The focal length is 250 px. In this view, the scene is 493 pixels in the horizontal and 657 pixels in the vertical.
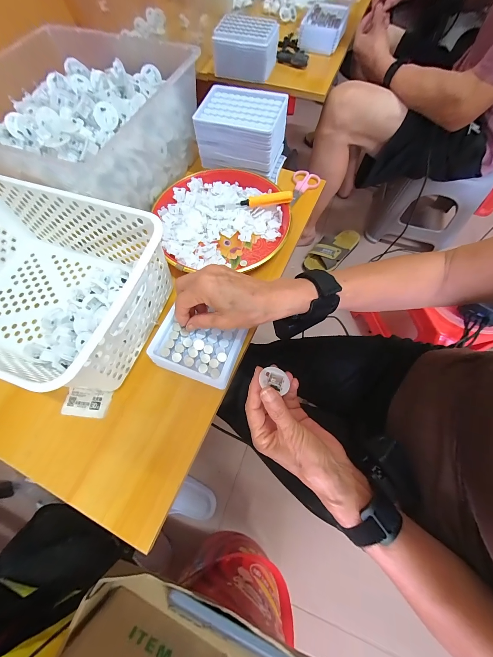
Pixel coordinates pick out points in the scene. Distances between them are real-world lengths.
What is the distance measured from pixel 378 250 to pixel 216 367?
3.303ft

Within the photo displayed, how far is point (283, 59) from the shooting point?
61.7 cm

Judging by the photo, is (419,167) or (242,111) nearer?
(242,111)

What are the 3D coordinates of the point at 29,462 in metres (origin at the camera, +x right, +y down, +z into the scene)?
(-0.250, 0.154, 0.288)

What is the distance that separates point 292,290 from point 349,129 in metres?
0.621

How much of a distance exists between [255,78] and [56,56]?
0.410 meters

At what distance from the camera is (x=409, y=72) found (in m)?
0.551

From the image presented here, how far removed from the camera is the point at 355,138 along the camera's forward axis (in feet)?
2.128

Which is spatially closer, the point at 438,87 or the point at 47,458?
the point at 47,458

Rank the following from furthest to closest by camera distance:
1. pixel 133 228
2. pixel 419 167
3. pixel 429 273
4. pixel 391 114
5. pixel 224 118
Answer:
pixel 419 167, pixel 391 114, pixel 224 118, pixel 133 228, pixel 429 273

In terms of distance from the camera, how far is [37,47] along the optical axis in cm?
42.7

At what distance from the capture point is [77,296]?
350 mm

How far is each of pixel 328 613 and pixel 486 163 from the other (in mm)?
1220

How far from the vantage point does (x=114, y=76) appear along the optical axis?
387 millimetres

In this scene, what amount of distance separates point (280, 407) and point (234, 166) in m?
0.417

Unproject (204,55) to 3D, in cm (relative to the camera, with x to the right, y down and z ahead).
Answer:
(-10.2, -66.6, 61.1)

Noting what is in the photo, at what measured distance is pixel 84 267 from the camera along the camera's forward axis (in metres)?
0.392

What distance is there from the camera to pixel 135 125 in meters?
0.345

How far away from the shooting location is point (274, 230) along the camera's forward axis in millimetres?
409

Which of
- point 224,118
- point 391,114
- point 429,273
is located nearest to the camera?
point 429,273

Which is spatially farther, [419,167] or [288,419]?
[419,167]

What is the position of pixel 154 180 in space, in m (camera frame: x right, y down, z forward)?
(-0.147, -0.236, 0.398)

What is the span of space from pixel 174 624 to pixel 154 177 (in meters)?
0.641
